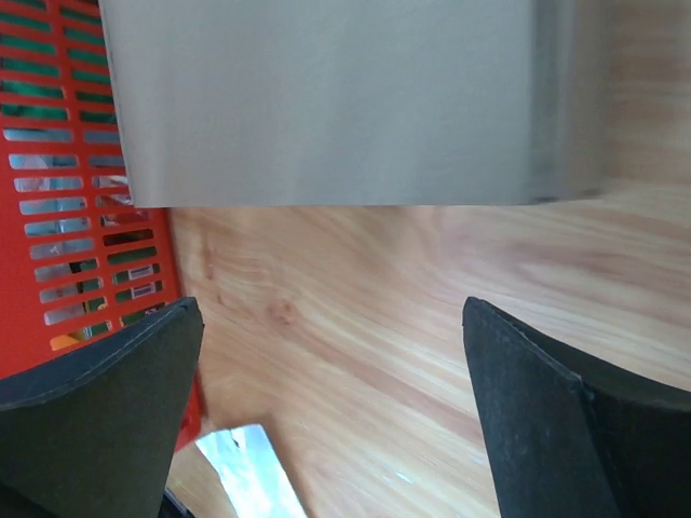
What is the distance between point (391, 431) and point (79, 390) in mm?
220

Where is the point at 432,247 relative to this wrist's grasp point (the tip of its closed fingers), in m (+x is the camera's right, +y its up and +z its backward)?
(0.054, 0.023, -0.082)

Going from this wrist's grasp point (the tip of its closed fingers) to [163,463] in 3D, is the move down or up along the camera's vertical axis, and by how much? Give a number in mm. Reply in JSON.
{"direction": "down", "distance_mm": 35}

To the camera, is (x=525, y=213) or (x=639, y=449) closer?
(x=639, y=449)

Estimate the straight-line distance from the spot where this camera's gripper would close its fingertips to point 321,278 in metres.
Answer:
0.136

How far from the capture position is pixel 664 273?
0.561 feet

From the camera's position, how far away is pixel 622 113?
6.70 inches

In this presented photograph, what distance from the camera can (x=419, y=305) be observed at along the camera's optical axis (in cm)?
24.3

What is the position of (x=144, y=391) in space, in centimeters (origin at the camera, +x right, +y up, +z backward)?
(-4.6, -3.0, -10.4)

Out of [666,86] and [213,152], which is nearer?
[666,86]

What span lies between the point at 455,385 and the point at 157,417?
0.539 feet

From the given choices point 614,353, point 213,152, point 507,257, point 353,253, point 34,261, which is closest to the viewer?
point 614,353

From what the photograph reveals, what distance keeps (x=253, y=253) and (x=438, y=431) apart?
167 mm

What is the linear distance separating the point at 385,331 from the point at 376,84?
0.138 m

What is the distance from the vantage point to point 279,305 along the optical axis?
31.6cm

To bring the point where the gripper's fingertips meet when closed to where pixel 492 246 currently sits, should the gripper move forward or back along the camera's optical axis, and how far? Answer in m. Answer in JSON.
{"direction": "forward", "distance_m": 0.062}

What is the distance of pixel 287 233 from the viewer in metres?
0.297

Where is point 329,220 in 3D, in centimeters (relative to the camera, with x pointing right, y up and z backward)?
(-0.9, 2.2, -27.1)

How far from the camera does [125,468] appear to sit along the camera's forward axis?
9.5 cm

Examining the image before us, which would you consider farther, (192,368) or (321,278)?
(321,278)

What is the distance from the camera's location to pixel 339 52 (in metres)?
0.179

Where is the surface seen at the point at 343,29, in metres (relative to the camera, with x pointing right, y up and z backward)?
(-0.001, 0.088, -0.176)

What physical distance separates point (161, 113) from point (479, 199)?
7.42 inches

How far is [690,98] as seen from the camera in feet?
0.516

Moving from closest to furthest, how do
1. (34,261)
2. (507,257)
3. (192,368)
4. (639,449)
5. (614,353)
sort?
(639,449), (192,368), (614,353), (507,257), (34,261)

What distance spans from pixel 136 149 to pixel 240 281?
0.114 meters

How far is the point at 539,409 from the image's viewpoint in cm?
9.4
